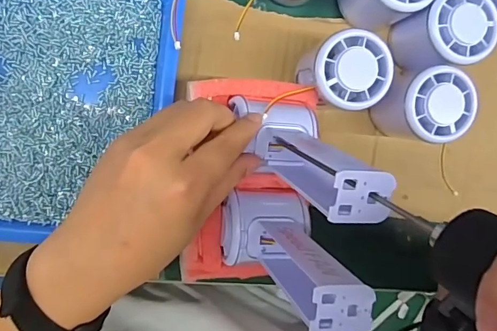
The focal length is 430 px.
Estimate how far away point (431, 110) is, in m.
0.32
